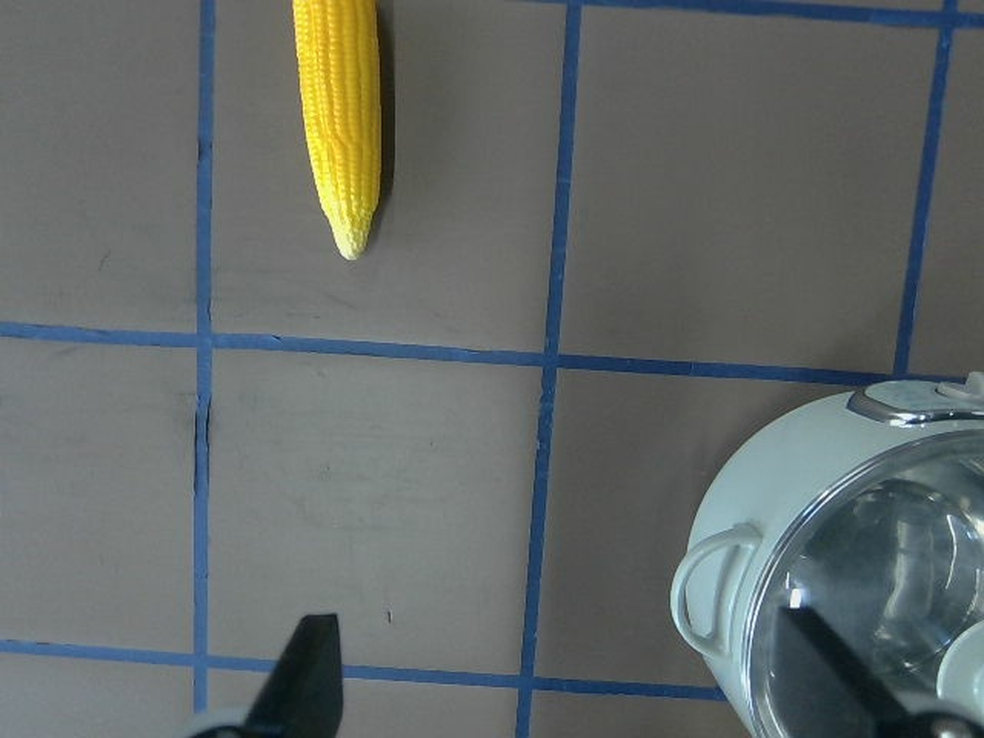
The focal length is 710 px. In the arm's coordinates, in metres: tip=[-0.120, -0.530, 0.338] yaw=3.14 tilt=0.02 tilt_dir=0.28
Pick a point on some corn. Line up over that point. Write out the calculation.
Corn: pixel (332, 29)
Where the gripper would land: (525, 399)
Gap right in the image ≈ -0.113 m
Gap up in the image ≈ 0.233 m
Image right, in the arm's axes = (cos(yaw), sin(yaw)) = (cos(3.14), sin(3.14)) = (-1.000, 0.002)
Image up, in the arm's axes = (-sin(yaw), cos(yaw)) = (-0.002, -1.000)
Move = gap right × image right + gap up × image up = -0.113 × (-1.000, 0.002) + 0.233 × (-0.002, -1.000) = (0.113, -0.233) m
Goal = tip + move = (-0.120, -0.530) + (0.113, -0.233) = (-0.007, -0.763) m
Length of the move = √(0.113² + (-0.233)²) = 0.259 m
Lined up already (within 0.02 m)? 0.259 ≥ 0.02, so no
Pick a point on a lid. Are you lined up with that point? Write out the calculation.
Lid: pixel (883, 557)
Where the gripper would land: (525, 399)
Gap right in the image ≈ 0.232 m
Gap up in the image ≈ -0.101 m
Image right, in the arm's axes = (cos(yaw), sin(yaw)) = (cos(3.14), sin(3.14)) = (-1.000, 0.002)
Image up, in the arm's axes = (-sin(yaw), cos(yaw)) = (-0.002, -1.000)
Move = gap right × image right + gap up × image up = 0.232 × (-1.000, 0.002) + (-0.101) × (-0.002, -1.000) = (-0.232, 0.101) m
Goal = tip + move = (-0.120, -0.530) + (-0.232, 0.101) = (-0.352, -0.429) m
Length of the move = √((-0.232)² + 0.101²) = 0.253 m
Lined up (within 0.02 m)? 0.253 ≥ 0.02, so no
